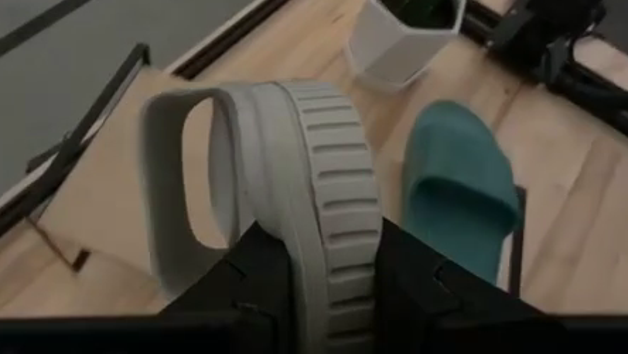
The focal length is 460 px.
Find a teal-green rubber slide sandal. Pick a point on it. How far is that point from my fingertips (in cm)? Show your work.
Where the fingertips would meet: pixel (319, 229), depth ≈ 11.0 cm
Teal-green rubber slide sandal: pixel (461, 201), depth ≈ 41.7 cm
Ahead = object depth - fingertip depth = 41.7 - 11.0 = 30.7 cm
Right of the fingertips ≈ 15.8 cm
Down from the fingertips ≈ 2.9 cm
Distance = √(ahead² + right² + down²) = √(30.7² + 15.8² + 2.9²) = 34.6 cm
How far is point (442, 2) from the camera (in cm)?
63.9
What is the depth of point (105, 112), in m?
0.49
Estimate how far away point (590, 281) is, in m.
0.60
